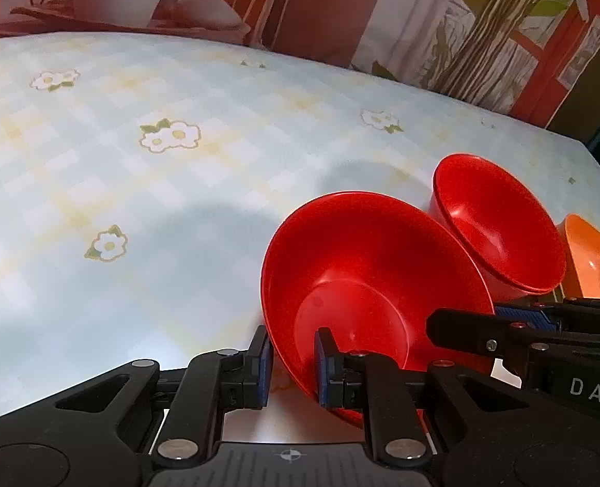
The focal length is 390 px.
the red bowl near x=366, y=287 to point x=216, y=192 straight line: 11cm
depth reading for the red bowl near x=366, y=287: 22cm
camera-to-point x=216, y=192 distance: 25cm
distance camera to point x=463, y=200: 29cm
